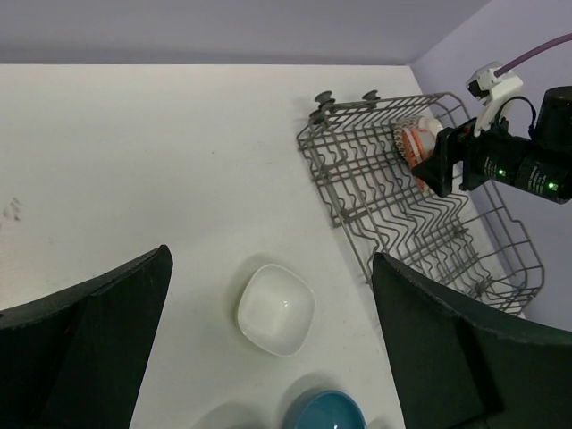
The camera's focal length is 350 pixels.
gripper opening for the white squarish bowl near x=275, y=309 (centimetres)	9.6
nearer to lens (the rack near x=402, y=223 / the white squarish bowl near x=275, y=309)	white squarish bowl
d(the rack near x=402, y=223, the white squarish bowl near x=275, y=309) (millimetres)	326
